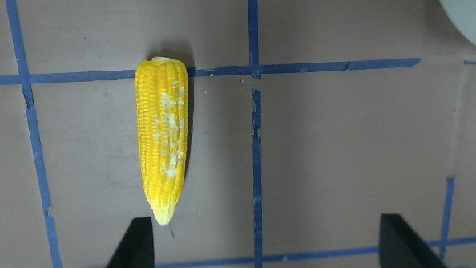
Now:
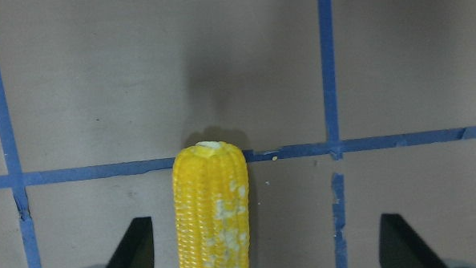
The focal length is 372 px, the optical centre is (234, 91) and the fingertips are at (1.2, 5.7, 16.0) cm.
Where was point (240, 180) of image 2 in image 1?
[180, 83]
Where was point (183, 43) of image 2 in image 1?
out of view
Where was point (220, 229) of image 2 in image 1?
[165, 114]
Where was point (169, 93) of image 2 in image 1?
[137, 22]
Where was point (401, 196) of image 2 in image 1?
[301, 109]
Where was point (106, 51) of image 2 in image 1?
out of view
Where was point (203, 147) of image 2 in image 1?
[157, 59]
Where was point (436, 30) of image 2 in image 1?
out of view
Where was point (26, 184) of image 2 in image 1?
[31, 82]
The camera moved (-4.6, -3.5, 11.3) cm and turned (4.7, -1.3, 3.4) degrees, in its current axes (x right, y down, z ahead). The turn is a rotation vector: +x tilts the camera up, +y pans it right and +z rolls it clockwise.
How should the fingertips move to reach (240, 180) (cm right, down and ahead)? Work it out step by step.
Match in image 1: (180, 83)
Lens distortion: small
Corrected for the turn = (180, 83) rotated by (-4.7, 1.3, -3.4) degrees = (189, 116)
Disparity in y = 116 - 180 = -64 px
Pixels from centre = 116 - 91 = 25 px
Depth = (focal length * move down - pixels from centre * move ahead) / disparity = (372 * (-3.5) - 25 * 11.3) / (-64) = (-1302 - 282.5) / (-64) = -1584.5 / (-64) = 24.8 cm
Right of the camera = (x - centre x) * depth / focal length = (240 - 234) * 24.8 / 372 = 0.4 cm
Down from the camera = (y - centre y) * depth / focal length = (180 - 91) * 24.8 / 372 = 5.9 cm
Offset = (right, down, depth) - fingertips = (0.4, 5.9, 24.8) - (1.2, 5.7, 16.0) = (-0.8, 0.2, 8.8) cm
Between the fingers? no
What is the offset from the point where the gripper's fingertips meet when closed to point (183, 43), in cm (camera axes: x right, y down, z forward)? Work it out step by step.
Match in image 1: out of view, so can't triangulate
Estimated depth: about 26.5 cm
Right of the camera = (x - centre x) * depth / focal length = (183 - 234) * 26.5 / 372 = -3.6 cm
Down from the camera = (y - centre y) * depth / focal length = (43 - 91) * 26.5 / 372 = -3.4 cm
Offset = (right, down, depth) - fingertips = (-3.6, -3.4, 26.5) - (1.2, 5.7, 16.0) = (-4.8, -9.1, 10.5) cm
Between the fingers? no
